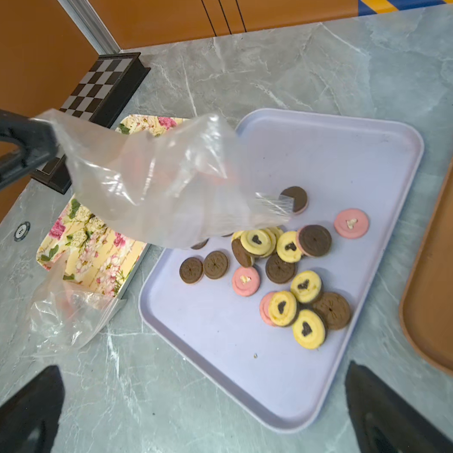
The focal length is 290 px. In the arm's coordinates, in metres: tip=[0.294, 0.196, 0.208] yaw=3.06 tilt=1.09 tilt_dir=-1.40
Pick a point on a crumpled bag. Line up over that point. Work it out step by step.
Crumpled bag: at (69, 318)
Going straight down, the gripper lands at: (307, 403)
Offset right in the image ≈ -0.245 m
Offset up in the image ≈ 0.078 m
Image right, in the arm's axes = (cos(yaw), sin(yaw)) = (cos(3.06), sin(3.06)) = (-0.997, 0.082)
Image up, in the arm's axes = (-sin(yaw), cos(yaw)) = (-0.082, -0.997)
Move = offset right * image right + offset up * image up = -0.245 * (-0.997, 0.082) + 0.078 * (-0.082, -0.997) = (0.238, -0.098) m
Goal = tip + move = (0.294, 0.196) + (0.238, -0.098) = (0.532, 0.098) m
Length of the move = sqrt(0.238^2 + (-0.098)^2) = 0.257 m
Lined up already (within 0.02 m)? 0.257 >= 0.02, so no
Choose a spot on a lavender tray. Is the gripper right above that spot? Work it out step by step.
Lavender tray: at (247, 379)
Going straight down, the gripper lands at: (307, 403)
Offset right in the image ≈ -0.051 m
Offset up in the image ≈ 0.018 m
Image right, in the arm's axes = (cos(yaw), sin(yaw)) = (cos(3.06), sin(3.06)) = (-0.997, 0.082)
Image up, in the arm's axes = (-sin(yaw), cos(yaw)) = (-0.082, -0.997)
Move = offset right * image right + offset up * image up = -0.051 * (-0.997, 0.082) + 0.018 * (-0.082, -0.997) = (0.049, -0.022) m
Goal = tip + move = (0.294, 0.196) + (0.049, -0.022) = (0.343, 0.174) m
Length of the move = sqrt(0.049^2 + (-0.022)^2) = 0.054 m
Lined up (within 0.02 m)? 0.054 >= 0.02, so no
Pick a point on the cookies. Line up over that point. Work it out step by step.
Cookies: at (283, 273)
Going straight down, the gripper lands at: (307, 403)
Offset right in the image ≈ -0.004 m
Offset up in the image ≈ 0.106 m
Image right, in the arm's axes = (cos(yaw), sin(yaw)) = (cos(3.06), sin(3.06)) = (-0.997, 0.082)
Image up, in the arm's axes = (-sin(yaw), cos(yaw)) = (-0.082, -0.997)
Move = offset right * image right + offset up * image up = -0.004 * (-0.997, 0.082) + 0.106 * (-0.082, -0.997) = (-0.005, -0.106) m
Goal = tip + move = (0.294, 0.196) + (-0.005, -0.106) = (0.289, 0.090) m
Length of the move = sqrt((-0.005)^2 + (-0.106)^2) = 0.106 m
Lined up already (within 0.02 m)? 0.106 >= 0.02, so no
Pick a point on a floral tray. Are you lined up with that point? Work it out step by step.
Floral tray: at (92, 242)
Going straight down, the gripper lands at: (307, 403)
Offset right in the image ≈ -0.292 m
Offset up in the image ≈ 0.204 m
Image right, in the arm's axes = (cos(yaw), sin(yaw)) = (cos(3.06), sin(3.06)) = (-0.997, 0.082)
Image up, in the arm's axes = (-sin(yaw), cos(yaw)) = (-0.082, -0.997)
Move = offset right * image right + offset up * image up = -0.292 * (-0.997, 0.082) + 0.204 * (-0.082, -0.997) = (0.274, -0.227) m
Goal = tip + move = (0.294, 0.196) + (0.274, -0.227) = (0.568, -0.031) m
Length of the move = sqrt(0.274^2 + (-0.227)^2) = 0.356 m
Lined up (within 0.02 m)? 0.356 >= 0.02, so no
